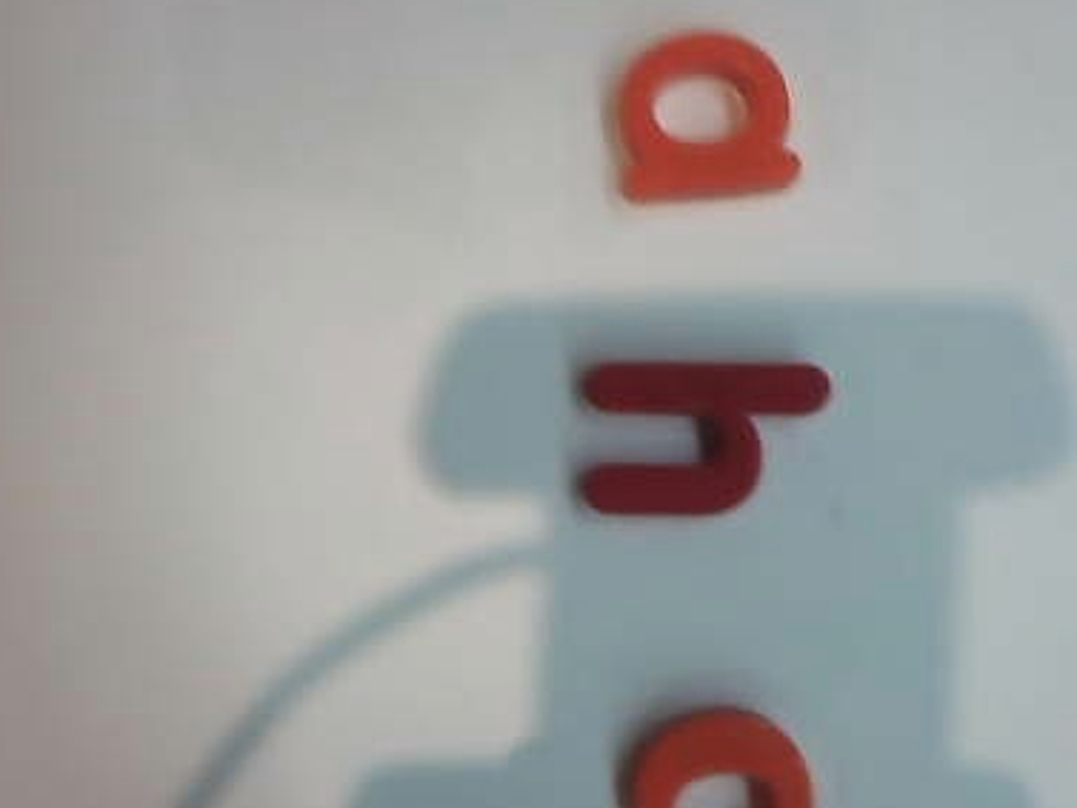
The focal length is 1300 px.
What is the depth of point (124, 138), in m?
0.18
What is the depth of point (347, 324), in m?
0.18
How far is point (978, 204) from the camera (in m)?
0.17
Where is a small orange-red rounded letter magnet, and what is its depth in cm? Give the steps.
Location: (747, 164)
Opposite edges: (619, 121), (790, 108)
Apparent size = sqrt((790 - 619)^2 + (121 - 108)^2) = 171 px
True size: about 2.3 cm
Distance = focal length * true size / apparent size = 1300 * 2.3 / 171 = 17.5 cm
